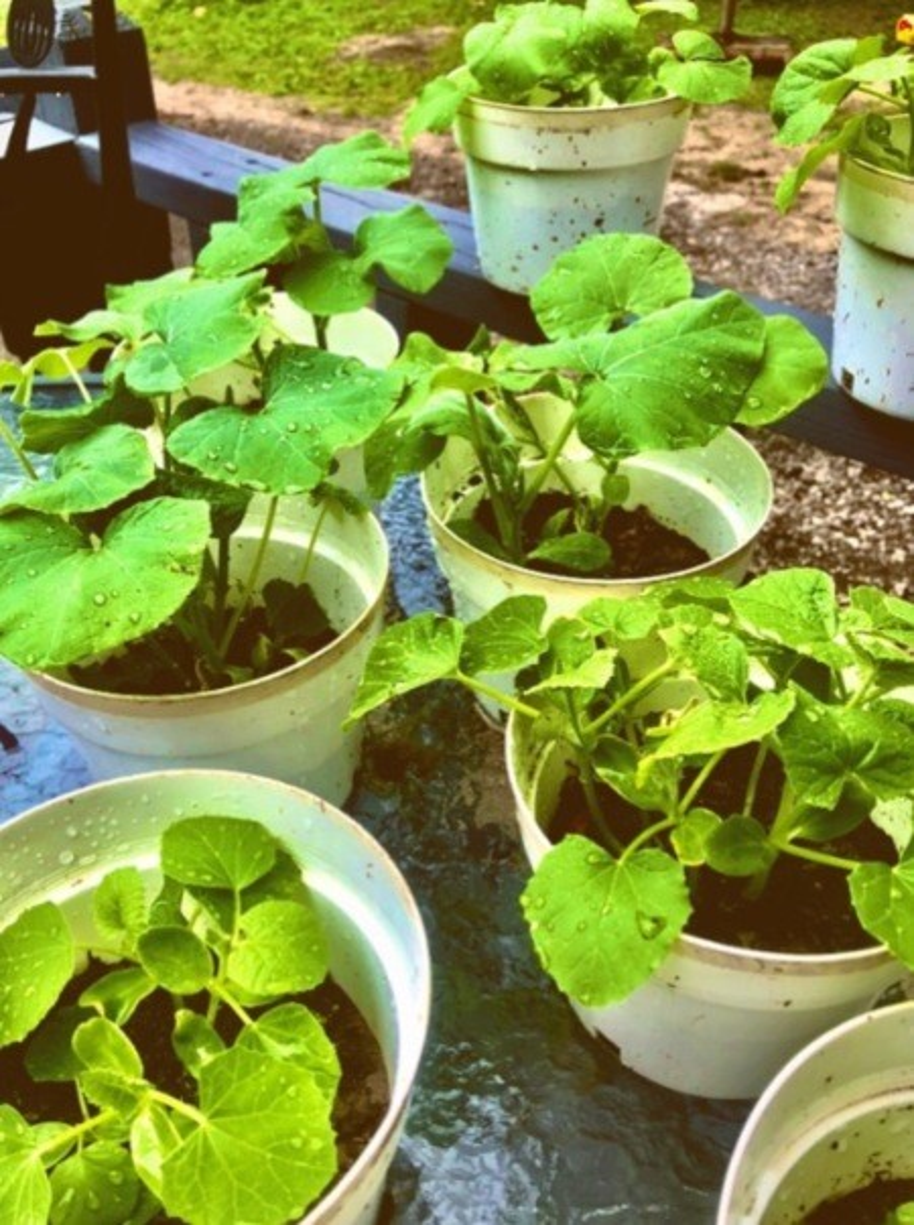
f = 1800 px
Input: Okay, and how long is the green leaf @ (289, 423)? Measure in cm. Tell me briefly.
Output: About 14.0 centimeters.
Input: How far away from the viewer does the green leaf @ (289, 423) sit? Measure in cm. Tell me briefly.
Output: Around 109.2 centimeters.
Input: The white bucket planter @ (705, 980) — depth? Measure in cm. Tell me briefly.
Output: Roughly 97.8 centimeters from the viewpoint.
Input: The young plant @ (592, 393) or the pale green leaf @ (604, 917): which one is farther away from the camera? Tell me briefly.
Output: The young plant.
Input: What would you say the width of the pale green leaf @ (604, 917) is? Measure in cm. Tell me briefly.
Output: Close to 8.8 centimeters.
